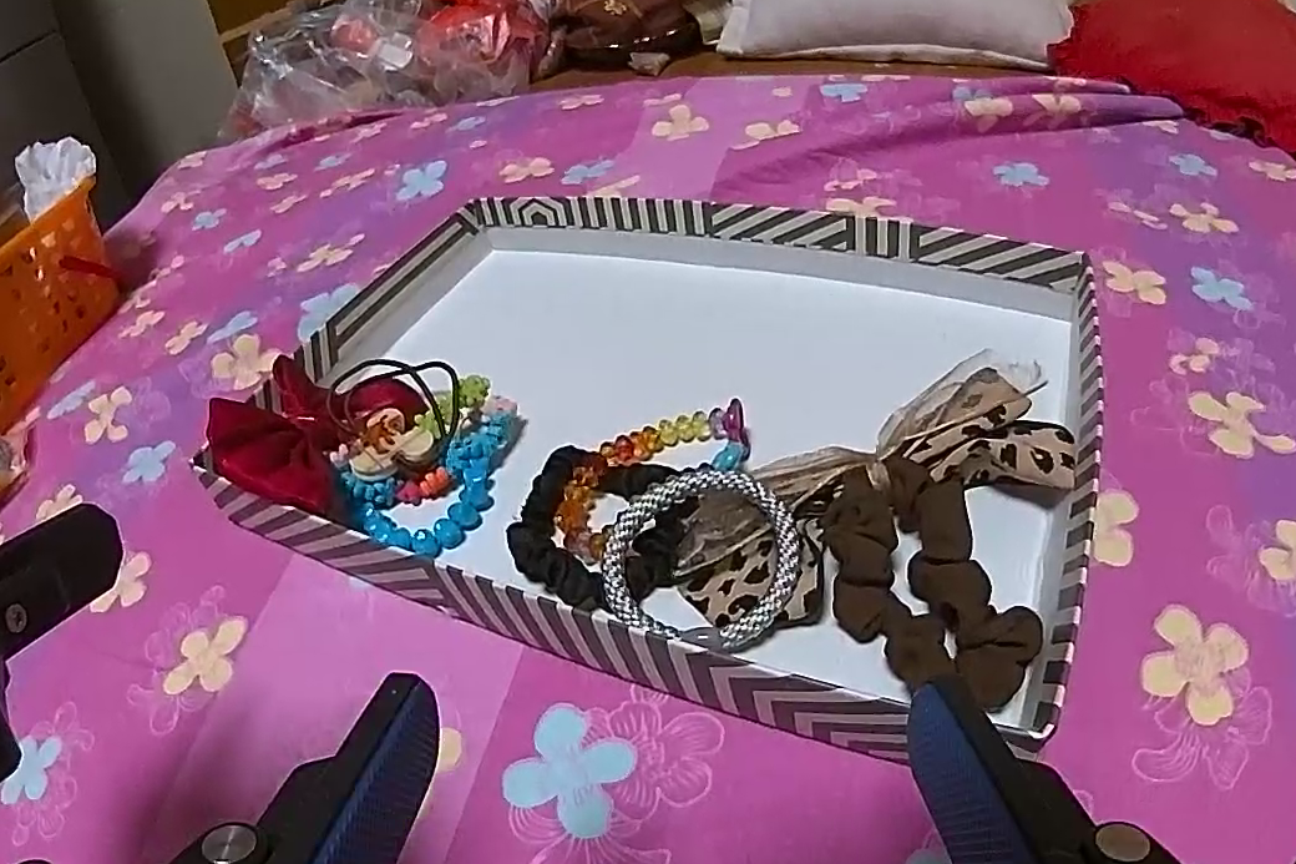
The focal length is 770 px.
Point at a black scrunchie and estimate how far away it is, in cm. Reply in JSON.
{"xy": [553, 567], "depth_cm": 24.4}
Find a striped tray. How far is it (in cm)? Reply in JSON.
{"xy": [789, 702], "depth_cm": 18.7}
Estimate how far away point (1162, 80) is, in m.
0.506
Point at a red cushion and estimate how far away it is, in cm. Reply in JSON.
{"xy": [1198, 33], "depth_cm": 49.2}
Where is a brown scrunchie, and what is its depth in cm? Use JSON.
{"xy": [997, 640], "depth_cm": 19.1}
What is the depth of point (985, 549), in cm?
23.6
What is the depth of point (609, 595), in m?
0.230
